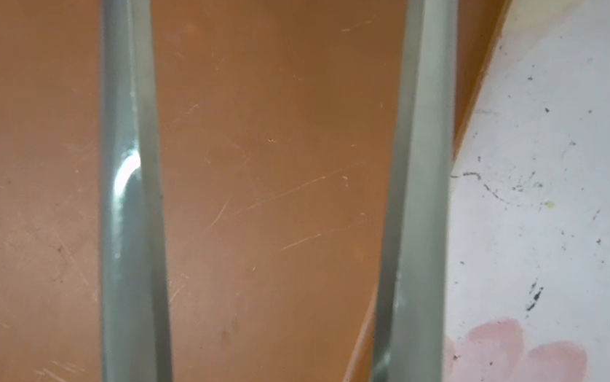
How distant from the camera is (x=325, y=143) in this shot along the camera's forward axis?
219 millimetres

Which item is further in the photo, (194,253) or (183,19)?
(194,253)

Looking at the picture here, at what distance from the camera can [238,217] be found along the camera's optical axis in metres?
0.224

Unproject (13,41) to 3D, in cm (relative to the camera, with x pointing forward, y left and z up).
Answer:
(19.5, 12.5, 6.0)

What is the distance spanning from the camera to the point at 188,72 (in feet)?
0.672

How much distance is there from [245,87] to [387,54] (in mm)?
62

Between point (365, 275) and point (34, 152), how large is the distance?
16.0 cm

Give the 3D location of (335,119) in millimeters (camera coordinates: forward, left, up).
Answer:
(216, -12, 30)

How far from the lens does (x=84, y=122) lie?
0.678ft

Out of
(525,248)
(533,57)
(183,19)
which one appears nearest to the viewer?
(183,19)

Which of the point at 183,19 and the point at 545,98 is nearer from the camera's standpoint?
the point at 183,19

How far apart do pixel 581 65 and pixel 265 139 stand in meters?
0.142

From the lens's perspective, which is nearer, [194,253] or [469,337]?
[194,253]

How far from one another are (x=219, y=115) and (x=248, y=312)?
0.089 metres

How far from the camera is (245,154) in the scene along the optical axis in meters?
0.217

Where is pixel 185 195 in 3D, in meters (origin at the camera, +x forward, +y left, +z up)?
(0.219, 0.055, -0.001)

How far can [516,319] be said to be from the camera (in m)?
0.254

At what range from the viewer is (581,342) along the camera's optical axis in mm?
261

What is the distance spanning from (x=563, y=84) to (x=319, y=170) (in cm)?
11.3

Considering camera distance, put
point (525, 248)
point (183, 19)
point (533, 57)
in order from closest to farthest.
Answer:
point (183, 19) < point (533, 57) < point (525, 248)

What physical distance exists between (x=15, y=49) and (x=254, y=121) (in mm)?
107

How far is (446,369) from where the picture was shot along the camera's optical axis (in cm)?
25.9

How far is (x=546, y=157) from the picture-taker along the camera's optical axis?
0.764ft
